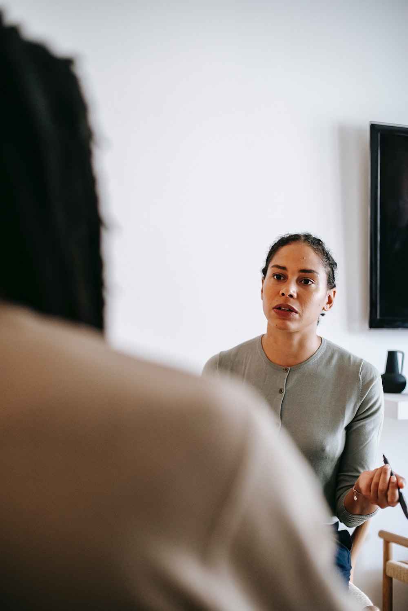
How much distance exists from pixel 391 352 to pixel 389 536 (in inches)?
28.9

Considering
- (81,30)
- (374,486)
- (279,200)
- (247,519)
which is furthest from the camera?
(279,200)

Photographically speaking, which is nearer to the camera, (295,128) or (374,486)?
(374,486)

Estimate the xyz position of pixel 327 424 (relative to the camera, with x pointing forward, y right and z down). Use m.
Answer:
(1.42, 0.34, 0.33)

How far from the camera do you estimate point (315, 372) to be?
151 centimetres

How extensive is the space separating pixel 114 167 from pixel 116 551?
178cm

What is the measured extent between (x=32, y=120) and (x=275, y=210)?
6.23 feet

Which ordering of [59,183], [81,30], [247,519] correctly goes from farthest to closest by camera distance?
1. [81,30]
2. [59,183]
3. [247,519]

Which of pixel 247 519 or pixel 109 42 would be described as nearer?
pixel 247 519

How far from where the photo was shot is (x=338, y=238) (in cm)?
226

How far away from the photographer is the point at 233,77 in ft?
6.82

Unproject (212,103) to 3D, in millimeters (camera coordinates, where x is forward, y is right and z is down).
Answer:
(2051, 35, -804)

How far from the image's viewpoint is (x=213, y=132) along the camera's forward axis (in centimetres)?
206

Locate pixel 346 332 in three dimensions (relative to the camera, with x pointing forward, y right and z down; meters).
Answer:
(2.26, 0.62, 0.12)

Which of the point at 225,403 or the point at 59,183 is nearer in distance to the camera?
the point at 225,403

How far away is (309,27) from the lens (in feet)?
7.22

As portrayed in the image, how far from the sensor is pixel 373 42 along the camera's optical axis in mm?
2334

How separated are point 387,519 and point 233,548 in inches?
90.8

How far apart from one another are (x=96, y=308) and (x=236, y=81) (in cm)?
196

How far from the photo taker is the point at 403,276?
7.51 feet

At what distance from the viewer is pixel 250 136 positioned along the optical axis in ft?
6.95

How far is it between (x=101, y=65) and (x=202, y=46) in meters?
0.42

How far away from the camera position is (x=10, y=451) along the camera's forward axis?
27 centimetres
